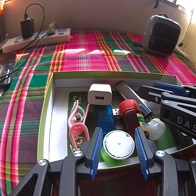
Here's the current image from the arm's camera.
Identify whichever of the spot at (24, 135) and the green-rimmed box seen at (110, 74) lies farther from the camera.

green-rimmed box seen at (110, 74)

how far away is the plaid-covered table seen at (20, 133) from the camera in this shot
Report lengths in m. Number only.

0.148

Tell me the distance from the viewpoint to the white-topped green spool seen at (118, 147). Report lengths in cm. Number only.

11.5

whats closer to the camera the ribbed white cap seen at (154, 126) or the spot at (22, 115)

ribbed white cap seen at (154, 126)

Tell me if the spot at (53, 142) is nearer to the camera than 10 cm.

no

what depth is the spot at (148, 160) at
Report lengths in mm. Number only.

66

